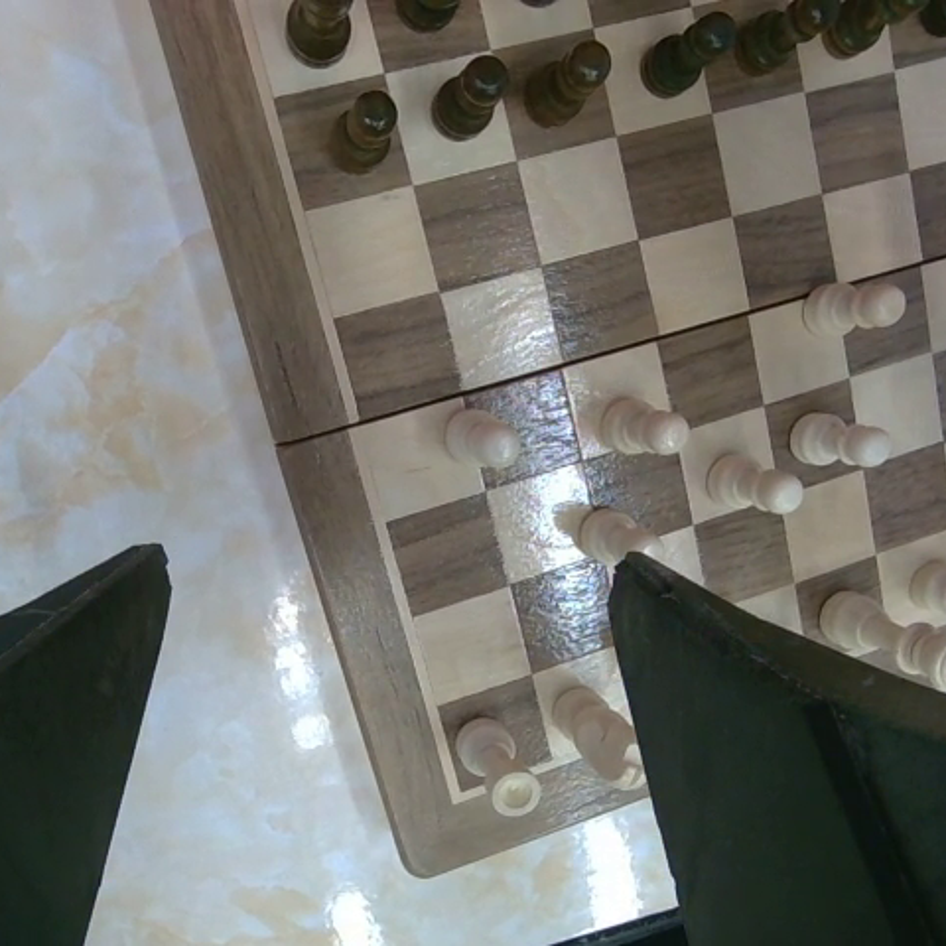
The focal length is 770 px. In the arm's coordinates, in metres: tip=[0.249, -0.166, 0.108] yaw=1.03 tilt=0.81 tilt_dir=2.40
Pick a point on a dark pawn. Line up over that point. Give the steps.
Dark pawn: at (558, 87)
Where the gripper would land: (338, 522)
Gap right in the image ≈ 0.056 m
Gap up in the image ≈ 0.114 m
Image right, in the arm's axes = (cos(yaw), sin(yaw)) = (cos(1.03), sin(1.03)) = (0.515, 0.857)
Image up, in the arm's axes = (-sin(yaw), cos(yaw)) = (-0.857, 0.515)
Move = gap right × image right + gap up × image up = 0.056 × (0.515, 0.857) + 0.114 × (-0.857, 0.515) = (-0.069, 0.107) m
Target = tip + move = (0.249, -0.166) + (-0.069, 0.107) = (0.180, -0.059) m
Distance to move = √((-0.069)² + 0.107²) = 0.127 m
Lined up to begin with (within 0.02 m)? 0.127 ≥ 0.02, so no
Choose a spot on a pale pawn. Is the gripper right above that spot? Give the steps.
Pale pawn: at (483, 743)
Where the gripper would land: (338, 522)
Gap right in the image ≈ 0.041 m
Gap up in the image ≈ -0.066 m
Image right, in the arm's axes = (cos(yaw), sin(yaw)) = (cos(1.03), sin(1.03)) = (0.515, 0.857)
Image up, in the arm's axes = (-sin(yaw), cos(yaw)) = (-0.857, 0.515)
Move = gap right × image right + gap up × image up = 0.041 × (0.515, 0.857) + (-0.066) × (-0.857, 0.515) = (0.078, 0.001) m
Target = tip + move = (0.249, -0.166) + (0.078, 0.001) = (0.327, -0.165) m
Distance to move = √(0.078² + 0.001²) = 0.078 m
Lined up (within 0.02 m)? 0.078 ≥ 0.02, so no
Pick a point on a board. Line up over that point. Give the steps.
Board: at (462, 592)
Where the gripper would land: (338, 522)
Gap right in the image ≈ 0.037 m
Gap up in the image ≈ -0.022 m
Image right, in the arm's axes = (cos(yaw), sin(yaw)) = (cos(1.03), sin(1.03)) = (0.515, 0.857)
Image up, in the arm's axes = (-sin(yaw), cos(yaw)) = (-0.857, 0.515)
Move = gap right × image right + gap up × image up = 0.037 × (0.515, 0.857) + (-0.022) × (-0.857, 0.515) = (0.038, 0.020) m
Target = tip + move = (0.249, -0.166) + (0.038, 0.020) = (0.287, -0.146) m
Distance to move = √(0.038² + 0.020²) = 0.043 m
Lined up to begin with (within 0.02 m)? 0.043 ≥ 0.02, so no
